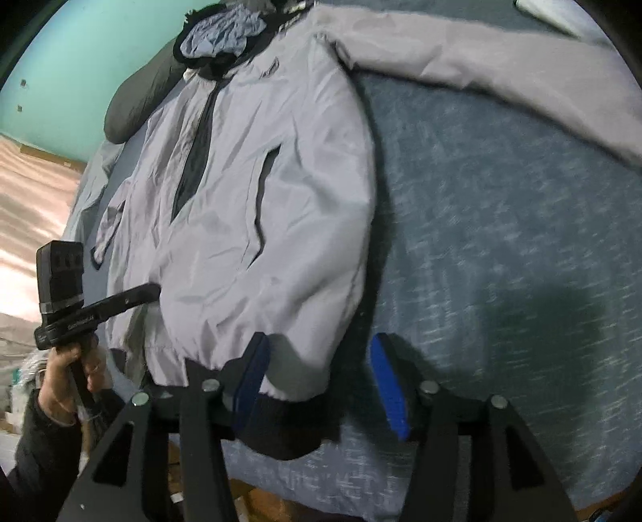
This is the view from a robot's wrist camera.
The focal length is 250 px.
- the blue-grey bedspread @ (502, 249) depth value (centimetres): 10
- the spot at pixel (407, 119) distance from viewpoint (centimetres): 14
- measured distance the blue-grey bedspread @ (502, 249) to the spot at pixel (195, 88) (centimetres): 55
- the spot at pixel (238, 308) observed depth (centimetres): 14
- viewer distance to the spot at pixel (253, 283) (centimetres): 14
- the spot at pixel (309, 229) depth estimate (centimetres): 14
